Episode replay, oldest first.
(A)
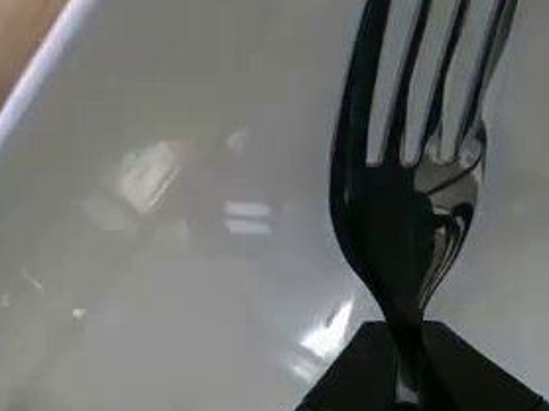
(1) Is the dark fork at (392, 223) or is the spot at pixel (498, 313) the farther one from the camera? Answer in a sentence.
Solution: The spot at pixel (498, 313) is the more distant one.
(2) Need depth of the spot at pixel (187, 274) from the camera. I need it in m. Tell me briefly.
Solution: Somewhere near 0.139 m.
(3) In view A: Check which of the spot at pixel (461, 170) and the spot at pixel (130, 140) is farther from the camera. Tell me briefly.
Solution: Probably the spot at pixel (130, 140).
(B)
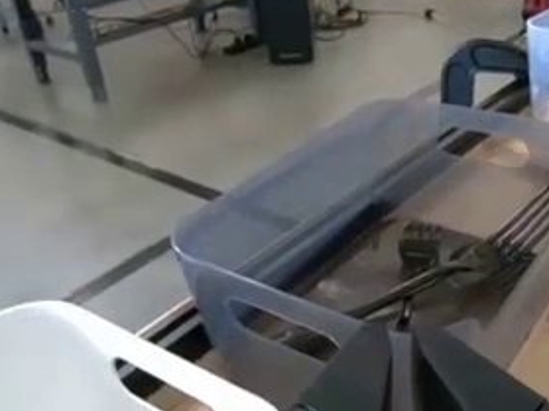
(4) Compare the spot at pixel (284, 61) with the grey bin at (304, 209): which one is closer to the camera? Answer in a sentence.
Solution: The grey bin at (304, 209) sits closer.
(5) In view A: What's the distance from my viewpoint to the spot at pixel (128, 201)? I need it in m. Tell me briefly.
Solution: Somewhere near 0.137 m.
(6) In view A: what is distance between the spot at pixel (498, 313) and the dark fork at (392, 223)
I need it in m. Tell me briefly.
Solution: About 0.042 m apart.
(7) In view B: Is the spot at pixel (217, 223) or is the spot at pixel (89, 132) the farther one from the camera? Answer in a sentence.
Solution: My answer is the spot at pixel (89, 132).
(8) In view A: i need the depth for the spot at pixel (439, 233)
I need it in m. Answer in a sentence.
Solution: The spot at pixel (439, 233) sits about 0.107 m away.
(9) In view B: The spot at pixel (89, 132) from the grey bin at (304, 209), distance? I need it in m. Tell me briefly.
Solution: ~2.936 m
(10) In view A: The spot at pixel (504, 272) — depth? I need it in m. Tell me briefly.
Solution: Maybe 0.126 m.
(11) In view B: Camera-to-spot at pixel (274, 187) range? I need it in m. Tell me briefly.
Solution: Looks like 0.340 m.
